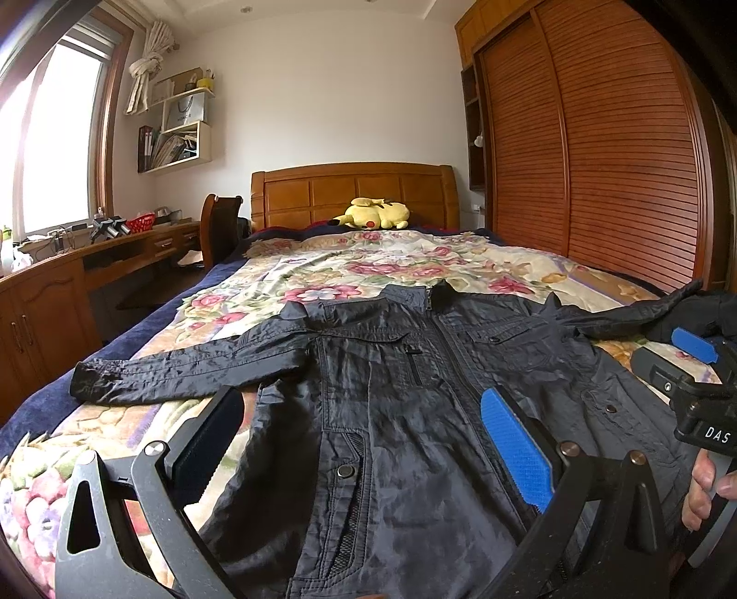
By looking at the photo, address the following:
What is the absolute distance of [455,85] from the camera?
1.587 m

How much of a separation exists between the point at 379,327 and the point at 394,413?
21.2cm

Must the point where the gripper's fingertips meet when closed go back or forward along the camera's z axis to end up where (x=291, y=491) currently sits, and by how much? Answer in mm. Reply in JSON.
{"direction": "forward", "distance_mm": 69}

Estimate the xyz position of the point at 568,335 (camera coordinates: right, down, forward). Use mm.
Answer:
(367, 43, 408)

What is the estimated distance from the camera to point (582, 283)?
2.121 feet

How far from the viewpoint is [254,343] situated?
42.4 cm

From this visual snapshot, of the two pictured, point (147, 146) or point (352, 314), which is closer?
point (352, 314)

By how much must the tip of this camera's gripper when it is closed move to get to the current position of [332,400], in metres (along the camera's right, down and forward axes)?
(-0.034, 0.068, 0.189)

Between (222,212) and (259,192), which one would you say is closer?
(222,212)

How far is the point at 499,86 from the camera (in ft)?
3.732

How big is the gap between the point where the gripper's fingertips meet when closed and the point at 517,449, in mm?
76

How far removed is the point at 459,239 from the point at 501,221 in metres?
0.301

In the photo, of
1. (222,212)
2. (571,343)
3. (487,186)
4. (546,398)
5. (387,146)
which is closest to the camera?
(546,398)

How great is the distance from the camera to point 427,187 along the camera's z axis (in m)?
1.810

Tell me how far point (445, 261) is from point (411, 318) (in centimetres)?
62.4

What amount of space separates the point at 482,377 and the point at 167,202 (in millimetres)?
2287

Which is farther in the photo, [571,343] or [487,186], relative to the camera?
[487,186]

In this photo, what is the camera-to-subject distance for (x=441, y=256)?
3.800 feet

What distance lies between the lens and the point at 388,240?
4.989 feet

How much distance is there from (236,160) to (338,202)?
81.7cm

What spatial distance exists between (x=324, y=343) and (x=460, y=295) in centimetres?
34.2

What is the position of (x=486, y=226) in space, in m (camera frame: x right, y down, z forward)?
(0.781, -0.529, 1.617)

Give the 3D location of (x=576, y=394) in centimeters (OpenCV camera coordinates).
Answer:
(26.9, 10.4, 27.1)

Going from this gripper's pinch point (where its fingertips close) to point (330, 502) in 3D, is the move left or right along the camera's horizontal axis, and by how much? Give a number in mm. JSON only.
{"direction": "left", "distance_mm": 25}

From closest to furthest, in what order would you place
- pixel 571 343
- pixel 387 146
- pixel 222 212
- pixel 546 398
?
pixel 546 398 → pixel 571 343 → pixel 222 212 → pixel 387 146

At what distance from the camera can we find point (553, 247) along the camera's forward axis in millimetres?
1095

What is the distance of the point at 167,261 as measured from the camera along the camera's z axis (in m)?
1.376
